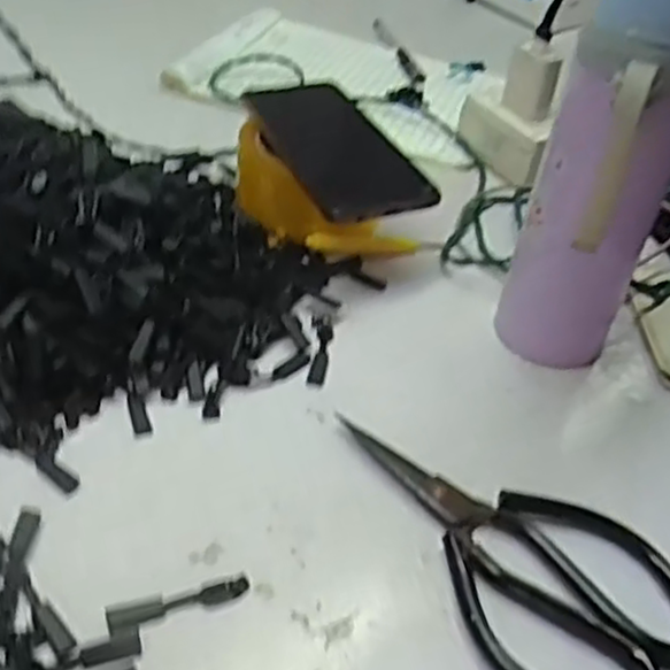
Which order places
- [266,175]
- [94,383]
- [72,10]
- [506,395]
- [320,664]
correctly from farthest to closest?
[72,10] → [266,175] → [506,395] → [94,383] → [320,664]

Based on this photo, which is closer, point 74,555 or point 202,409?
point 74,555

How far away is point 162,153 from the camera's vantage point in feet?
2.00

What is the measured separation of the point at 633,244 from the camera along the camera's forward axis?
44.2 centimetres

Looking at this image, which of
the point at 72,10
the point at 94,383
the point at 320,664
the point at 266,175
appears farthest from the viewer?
the point at 72,10

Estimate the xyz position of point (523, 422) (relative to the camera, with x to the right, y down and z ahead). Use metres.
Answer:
(0.101, 0.046, 0.461)

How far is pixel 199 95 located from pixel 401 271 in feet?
0.91

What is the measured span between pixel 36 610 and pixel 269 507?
0.11m

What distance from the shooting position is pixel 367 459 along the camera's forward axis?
0.42 meters

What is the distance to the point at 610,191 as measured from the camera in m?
0.37

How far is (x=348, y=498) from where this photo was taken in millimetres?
407

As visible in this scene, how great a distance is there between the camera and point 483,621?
0.36m

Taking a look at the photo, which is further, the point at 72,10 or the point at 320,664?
the point at 72,10

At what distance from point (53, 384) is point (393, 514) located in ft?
0.59

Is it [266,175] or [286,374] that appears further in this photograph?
[266,175]

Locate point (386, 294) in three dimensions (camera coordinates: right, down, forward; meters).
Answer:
(0.032, -0.025, 0.527)

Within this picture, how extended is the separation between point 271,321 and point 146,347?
0.261ft

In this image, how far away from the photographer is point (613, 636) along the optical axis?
36.6 cm

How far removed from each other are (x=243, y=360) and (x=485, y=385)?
136mm

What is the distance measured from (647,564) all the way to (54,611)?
26.0 centimetres

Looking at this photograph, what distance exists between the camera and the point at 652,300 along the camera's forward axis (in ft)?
1.76

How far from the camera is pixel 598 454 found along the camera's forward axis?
1.480 feet

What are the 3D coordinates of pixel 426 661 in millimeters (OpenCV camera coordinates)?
(37, 132, 353)
